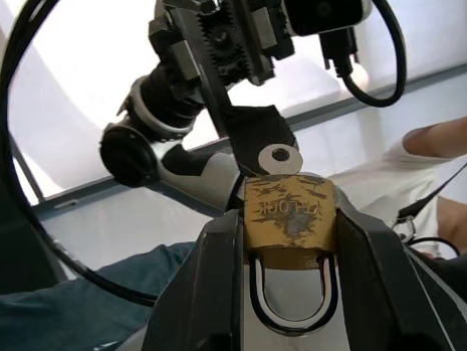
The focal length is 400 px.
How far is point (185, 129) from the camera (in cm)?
38.7
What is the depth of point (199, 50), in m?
0.188
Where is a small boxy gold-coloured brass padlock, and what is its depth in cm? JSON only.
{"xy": [290, 215], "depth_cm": 10.0}
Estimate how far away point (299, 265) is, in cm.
10.5
